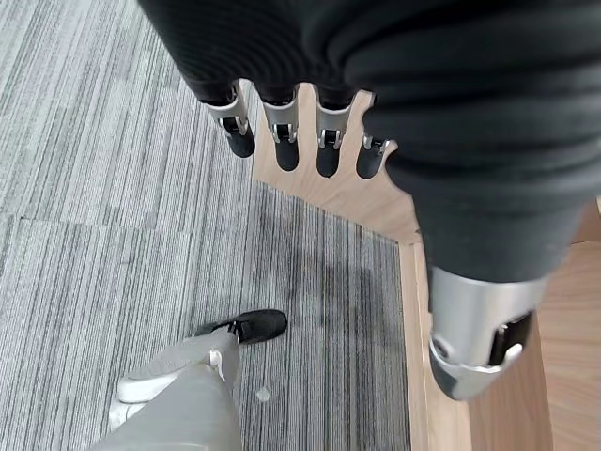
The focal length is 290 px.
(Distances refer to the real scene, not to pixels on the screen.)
- the spot at pixel (13, 209) → the spot at pixel (414, 121) length: 29 inches.
- estimated 3D distance, the spot at pixel (126, 161) to the spot at pixel (468, 249): 28 inches.
- the spot at pixel (13, 209) depth from viewpoint: 21 inches.
- the spot at pixel (126, 161) camera range: 24 inches.
- distance from camera to the spot at pixel (297, 337): 25 inches.
- depth at the spot at pixel (332, 232): 28 inches.
- farther from viewpoint the spot at pixel (169, 296) vs the spot at pixel (468, 249): The spot at pixel (169, 296).
- the spot at pixel (414, 121) observed depth: 2 inches.
